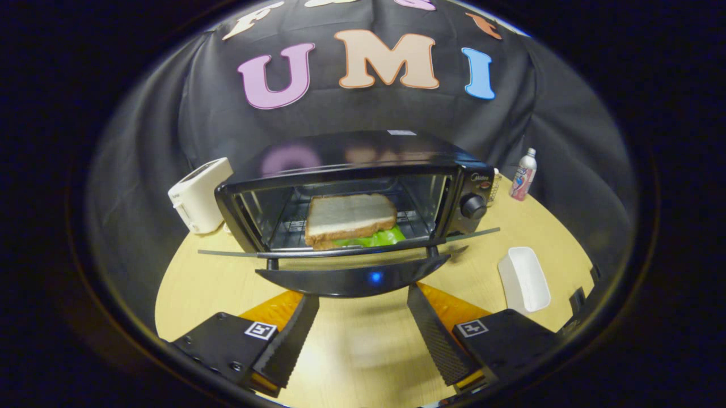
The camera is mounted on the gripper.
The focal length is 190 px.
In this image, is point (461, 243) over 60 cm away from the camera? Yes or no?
no
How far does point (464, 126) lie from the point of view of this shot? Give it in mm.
633
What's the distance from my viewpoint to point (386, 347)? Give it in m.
0.174
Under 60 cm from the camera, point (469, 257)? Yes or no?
yes
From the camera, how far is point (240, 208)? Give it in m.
0.169
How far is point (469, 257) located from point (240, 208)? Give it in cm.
36.2
